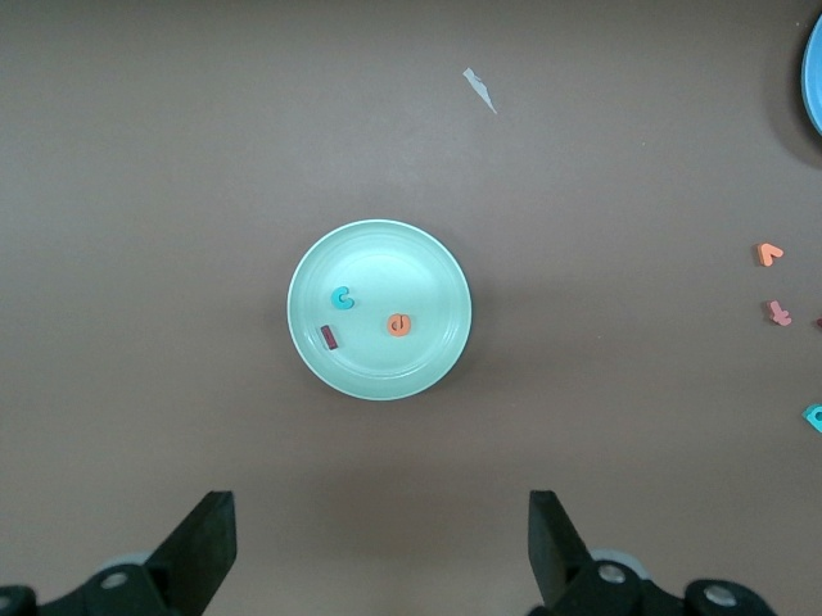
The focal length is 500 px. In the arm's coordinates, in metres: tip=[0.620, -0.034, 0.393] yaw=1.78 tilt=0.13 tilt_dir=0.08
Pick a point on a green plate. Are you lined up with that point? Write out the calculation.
Green plate: at (406, 285)
Spot straight below the gripper: (411, 292)
Gap right in the picture ≈ -0.005 m
Gap up in the picture ≈ 0.008 m
Picture right, in the arm's axes = (cos(yaw), sin(yaw)) = (cos(1.78), sin(1.78)) = (-0.208, 0.978)
Picture up, in the arm's axes = (-sin(yaw), cos(yaw)) = (-0.978, -0.208)
Move = gap right × picture right + gap up × picture up = -0.005 × (-0.208, 0.978) + 0.008 × (-0.978, -0.208) = (-0.007, -0.007) m
Target = tip + move = (0.620, -0.034) + (-0.007, -0.007) = (0.613, -0.041) m
Length of the move = √((-0.007)² + (-0.007)²) = 0.010 m
Lined up (within 0.02 m)? 0.010 < 0.02, so yes
